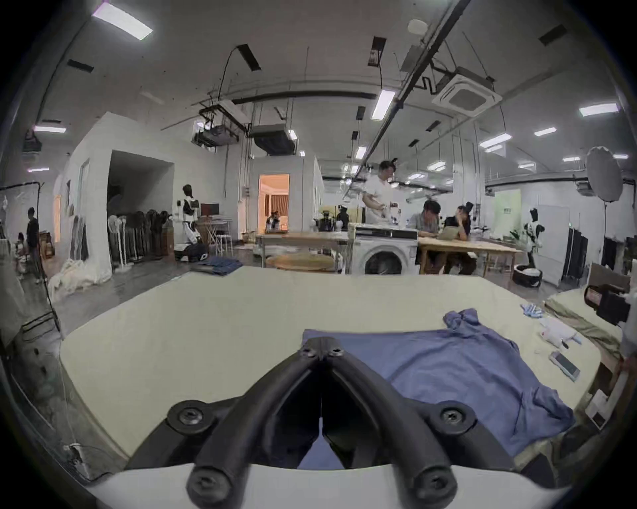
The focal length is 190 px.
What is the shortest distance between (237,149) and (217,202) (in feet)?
6.271

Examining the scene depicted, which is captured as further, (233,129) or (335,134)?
(335,134)

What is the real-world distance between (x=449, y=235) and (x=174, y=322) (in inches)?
97.69

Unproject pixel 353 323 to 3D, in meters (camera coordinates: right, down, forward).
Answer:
(0.111, 0.222, 0.577)

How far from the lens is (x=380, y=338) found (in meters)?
0.476

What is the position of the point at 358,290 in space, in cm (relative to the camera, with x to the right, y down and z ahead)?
(18.9, 16.9, 87.6)

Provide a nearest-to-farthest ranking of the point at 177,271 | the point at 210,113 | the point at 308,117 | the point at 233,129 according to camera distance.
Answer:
1. the point at 177,271
2. the point at 210,113
3. the point at 233,129
4. the point at 308,117

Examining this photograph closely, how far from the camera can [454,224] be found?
208.9 cm

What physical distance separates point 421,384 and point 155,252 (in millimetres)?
5121

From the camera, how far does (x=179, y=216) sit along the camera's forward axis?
9.650 ft

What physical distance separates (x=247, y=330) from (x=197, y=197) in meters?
5.566

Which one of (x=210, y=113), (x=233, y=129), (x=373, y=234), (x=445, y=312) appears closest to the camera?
(x=445, y=312)

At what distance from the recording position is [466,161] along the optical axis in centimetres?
481.0

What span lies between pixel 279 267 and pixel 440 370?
157.4 cm

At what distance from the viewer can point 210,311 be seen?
57.5cm

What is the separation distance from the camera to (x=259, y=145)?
5040 mm

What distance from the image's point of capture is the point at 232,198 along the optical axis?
18.405ft

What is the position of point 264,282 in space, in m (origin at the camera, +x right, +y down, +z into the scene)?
(-0.273, 0.137, 0.916)

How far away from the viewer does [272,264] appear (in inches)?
71.98

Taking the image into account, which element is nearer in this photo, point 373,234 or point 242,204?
point 373,234

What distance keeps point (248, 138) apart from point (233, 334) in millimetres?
6818

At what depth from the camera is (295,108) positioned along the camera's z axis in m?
5.906

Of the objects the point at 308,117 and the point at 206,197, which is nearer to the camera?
the point at 206,197
